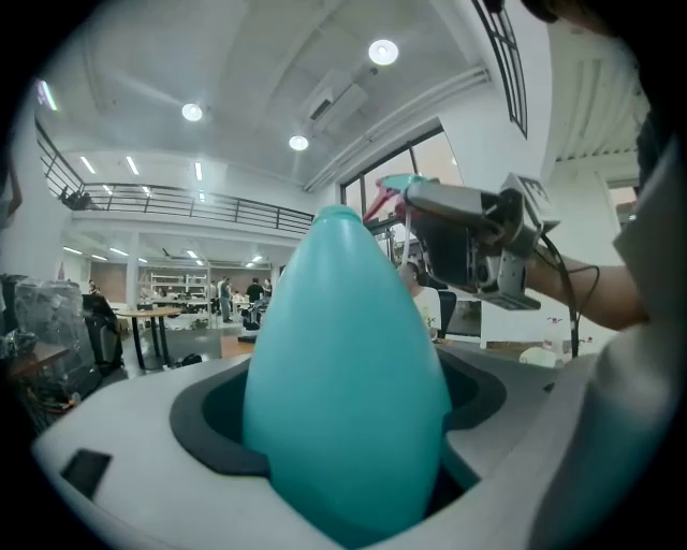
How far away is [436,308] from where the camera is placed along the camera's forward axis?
1.023 metres

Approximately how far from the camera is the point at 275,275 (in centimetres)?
550.7

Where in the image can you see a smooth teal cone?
[344, 376]
